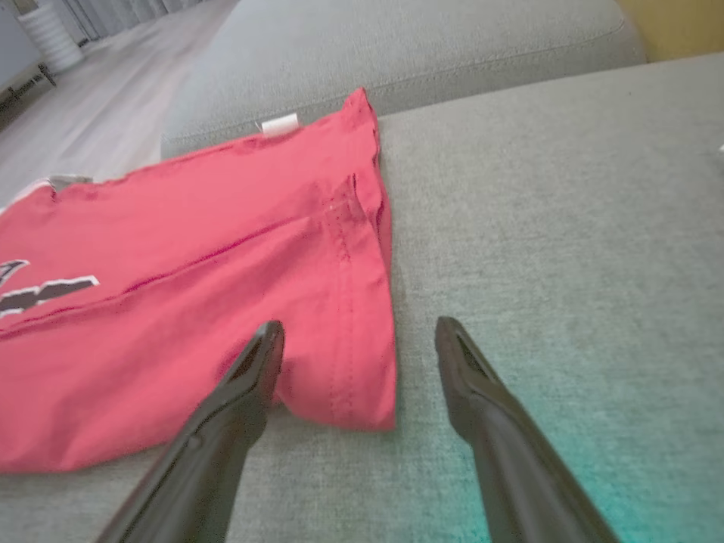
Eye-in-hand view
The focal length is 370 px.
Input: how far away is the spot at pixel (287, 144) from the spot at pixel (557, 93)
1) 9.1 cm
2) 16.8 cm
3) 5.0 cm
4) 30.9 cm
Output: 2
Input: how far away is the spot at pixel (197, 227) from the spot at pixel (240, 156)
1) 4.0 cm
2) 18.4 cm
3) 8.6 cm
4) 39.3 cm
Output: 3
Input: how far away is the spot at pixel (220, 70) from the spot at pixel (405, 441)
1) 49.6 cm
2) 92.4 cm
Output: 1
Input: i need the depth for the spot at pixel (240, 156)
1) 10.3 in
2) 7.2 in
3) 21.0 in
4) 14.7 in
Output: 1
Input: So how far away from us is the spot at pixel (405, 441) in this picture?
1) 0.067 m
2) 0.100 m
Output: 2
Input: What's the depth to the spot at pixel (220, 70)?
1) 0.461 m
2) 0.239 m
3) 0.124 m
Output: 1
